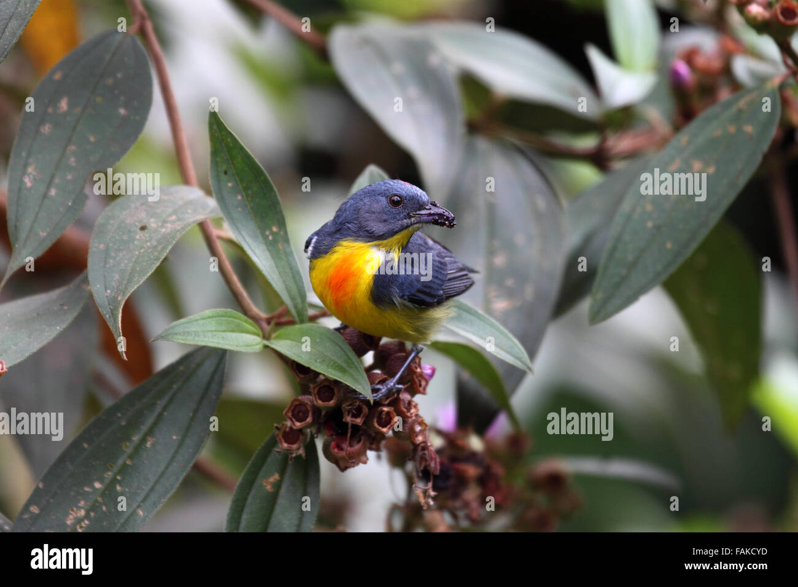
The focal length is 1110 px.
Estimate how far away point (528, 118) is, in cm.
51.3
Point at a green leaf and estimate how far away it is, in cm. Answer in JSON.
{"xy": [507, 244], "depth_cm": 41.4}
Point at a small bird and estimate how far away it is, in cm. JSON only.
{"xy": [386, 266], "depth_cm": 32.2}
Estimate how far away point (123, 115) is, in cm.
36.6
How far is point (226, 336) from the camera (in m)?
0.311
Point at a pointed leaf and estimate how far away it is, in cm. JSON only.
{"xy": [683, 217], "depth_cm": 36.6}
